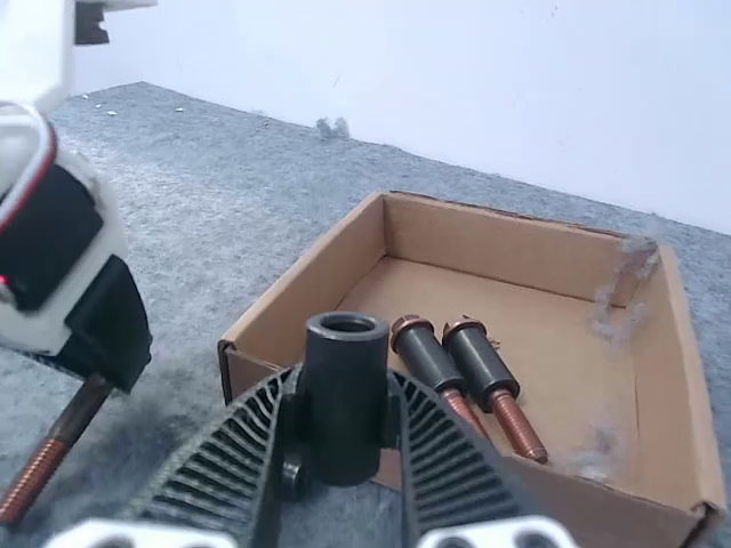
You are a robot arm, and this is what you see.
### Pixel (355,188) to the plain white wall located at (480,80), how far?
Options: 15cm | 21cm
15cm

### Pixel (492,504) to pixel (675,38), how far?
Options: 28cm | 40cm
40cm

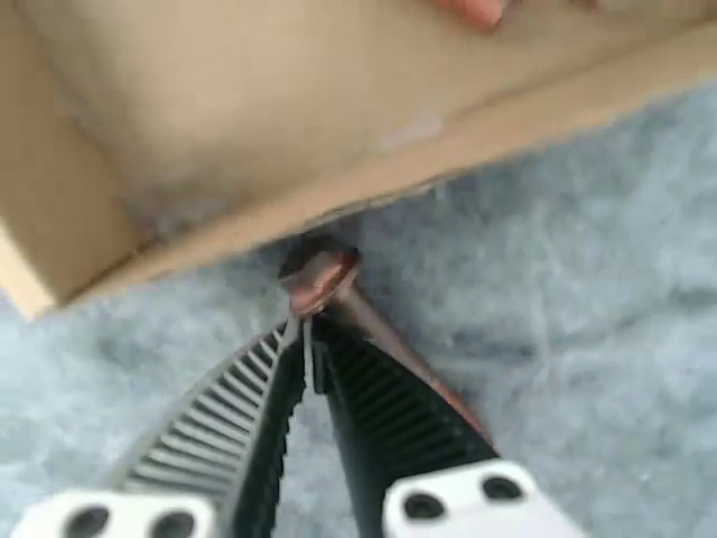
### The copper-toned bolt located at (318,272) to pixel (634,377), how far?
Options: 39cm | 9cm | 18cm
9cm

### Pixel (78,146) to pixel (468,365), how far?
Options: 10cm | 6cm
10cm

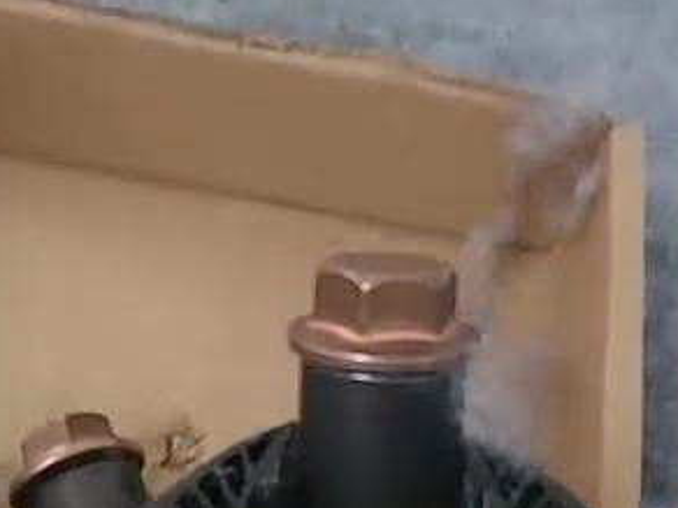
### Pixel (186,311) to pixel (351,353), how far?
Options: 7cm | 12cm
12cm

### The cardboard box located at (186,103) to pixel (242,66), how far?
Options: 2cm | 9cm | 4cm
2cm

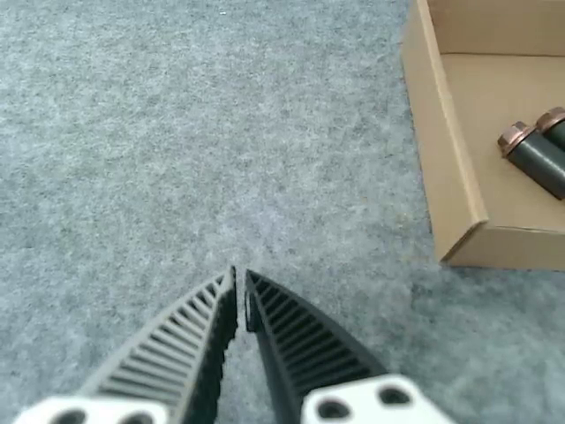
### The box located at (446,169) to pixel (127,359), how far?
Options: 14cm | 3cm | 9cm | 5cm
14cm

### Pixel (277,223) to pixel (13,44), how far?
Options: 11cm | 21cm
21cm

